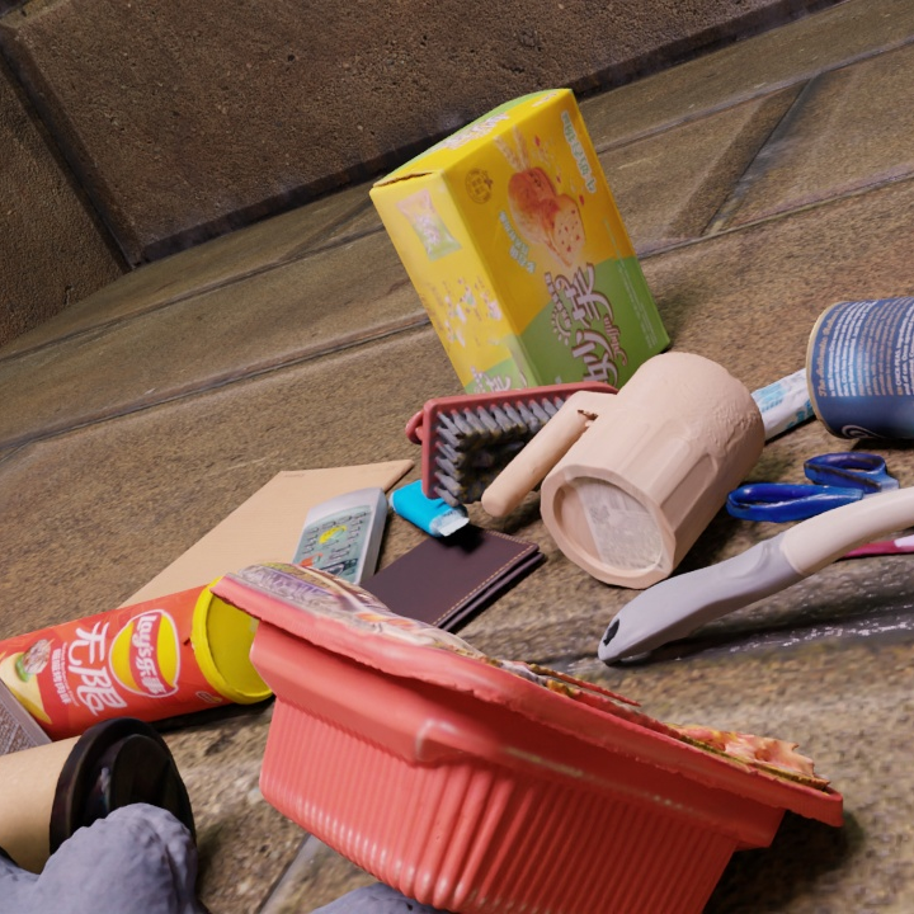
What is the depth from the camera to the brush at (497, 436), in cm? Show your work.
Edge pixels: (447, 502), (601, 382)
Actual size across the line of sight ≈ 12.0 cm
Apparent size = √((601 - 447)² + (502 - 382)²) = 195 px
Focal length ≈ 1160 px
Depth = focal length × actual size / apparent size = 1160 × 12.0 / 195 = 71.4 cm
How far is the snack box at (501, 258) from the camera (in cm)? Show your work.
Edge pixels: (506, 101), (617, 387)
Actual size across the line of sight ≈ 21.5 cm
Apparent size = √((617 - 506)² + (387 - 101)²) = 307 px
Depth = focal length × actual size / apparent size = 1160 × 21.5 / 307 = 81.2 cm
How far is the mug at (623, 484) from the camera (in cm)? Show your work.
Edge pixels: (719, 363), (569, 559)
Actual size across the line of sight ≈ 13.1 cm
Apparent size = √((719 - 569)² + (559 - 363)²) = 247 px
Depth = focal length × actual size / apparent size = 1160 × 13.1 / 247 = 61.5 cm
